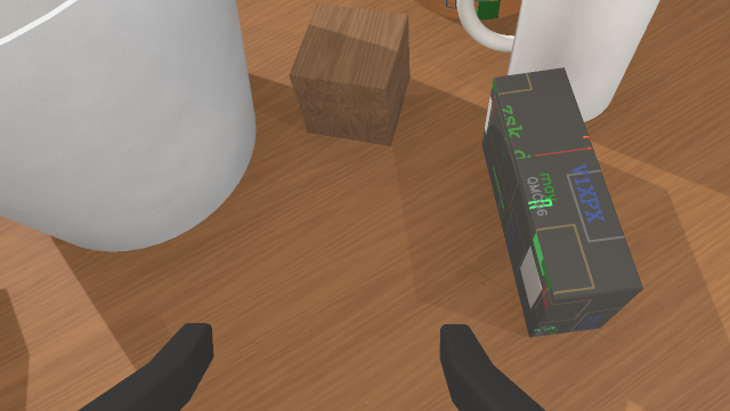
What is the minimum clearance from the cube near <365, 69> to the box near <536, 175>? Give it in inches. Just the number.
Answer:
2.1
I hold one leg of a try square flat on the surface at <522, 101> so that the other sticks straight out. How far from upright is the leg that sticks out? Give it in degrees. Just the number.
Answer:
0
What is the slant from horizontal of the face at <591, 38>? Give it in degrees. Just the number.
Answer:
90
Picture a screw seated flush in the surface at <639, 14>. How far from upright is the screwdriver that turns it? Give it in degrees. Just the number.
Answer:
90
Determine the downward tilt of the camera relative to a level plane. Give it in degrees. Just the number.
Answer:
62
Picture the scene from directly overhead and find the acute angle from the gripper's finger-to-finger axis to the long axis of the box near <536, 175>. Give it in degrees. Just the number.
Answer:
84
